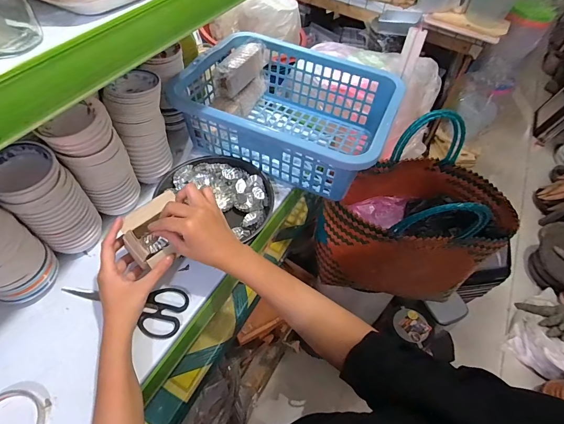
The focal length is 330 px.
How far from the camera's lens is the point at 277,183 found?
679mm

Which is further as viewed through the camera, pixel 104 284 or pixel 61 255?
pixel 61 255

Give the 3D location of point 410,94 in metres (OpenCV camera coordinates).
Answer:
(0.354, -0.324, 0.908)

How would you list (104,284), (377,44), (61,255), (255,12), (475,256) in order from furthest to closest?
(377,44), (255,12), (475,256), (61,255), (104,284)

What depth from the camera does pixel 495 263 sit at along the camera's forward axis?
1.207m

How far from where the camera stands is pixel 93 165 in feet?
1.636

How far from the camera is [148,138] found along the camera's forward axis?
0.585 meters

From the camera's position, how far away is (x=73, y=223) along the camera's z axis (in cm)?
50.7

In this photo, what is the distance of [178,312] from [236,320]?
0.166 m

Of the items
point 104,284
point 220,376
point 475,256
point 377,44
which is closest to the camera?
point 104,284

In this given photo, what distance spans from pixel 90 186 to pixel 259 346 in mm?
609

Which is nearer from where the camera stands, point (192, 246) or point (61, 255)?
point (192, 246)

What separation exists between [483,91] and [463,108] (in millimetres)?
173

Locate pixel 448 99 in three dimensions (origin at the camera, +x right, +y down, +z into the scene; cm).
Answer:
(99.3, -67.1, 196.8)

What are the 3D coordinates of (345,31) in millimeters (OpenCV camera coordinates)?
(413, -1177, 2157)

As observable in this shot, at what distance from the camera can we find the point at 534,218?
7.089ft

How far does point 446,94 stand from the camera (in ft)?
6.404

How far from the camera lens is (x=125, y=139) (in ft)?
1.818

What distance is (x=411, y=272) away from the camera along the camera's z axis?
742mm

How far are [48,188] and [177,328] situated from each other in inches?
10.39

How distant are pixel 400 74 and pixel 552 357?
4.611 feet

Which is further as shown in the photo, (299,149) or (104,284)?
(299,149)

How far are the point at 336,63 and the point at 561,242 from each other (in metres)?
1.601
